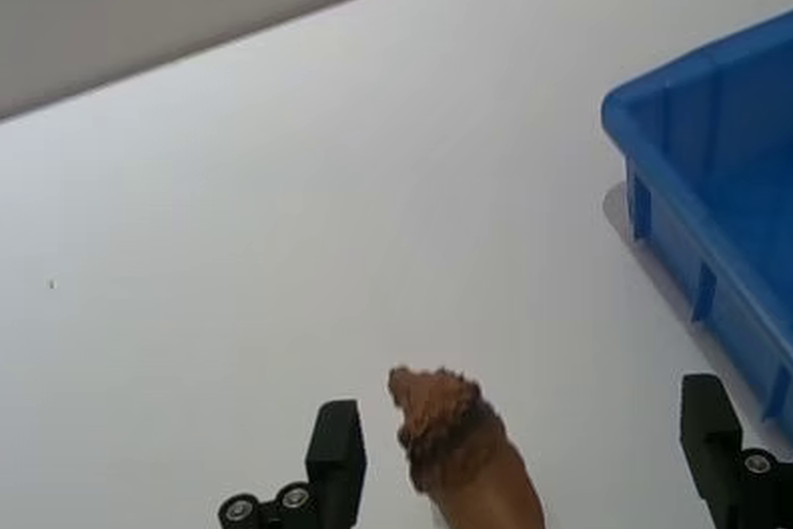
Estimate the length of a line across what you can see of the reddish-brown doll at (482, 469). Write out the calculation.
True span ≈ 3.1 cm
Endpoints: (424, 496), (519, 453)
Span in the image = sqrt((519 - 424)^2 + (496 - 453)^2) = 104 px
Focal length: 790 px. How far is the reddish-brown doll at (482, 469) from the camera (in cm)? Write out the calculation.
Distance = focal length * true span / span in the image = 790 * 3.1 / 104 = 23.5 cm
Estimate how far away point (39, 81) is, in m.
0.454
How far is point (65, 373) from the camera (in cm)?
32.3
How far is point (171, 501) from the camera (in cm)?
28.6
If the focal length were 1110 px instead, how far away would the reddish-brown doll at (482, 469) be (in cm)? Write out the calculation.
Distance = focal length * true span / span in the image = 1110 * 3.1 / 104 = 33.1 cm
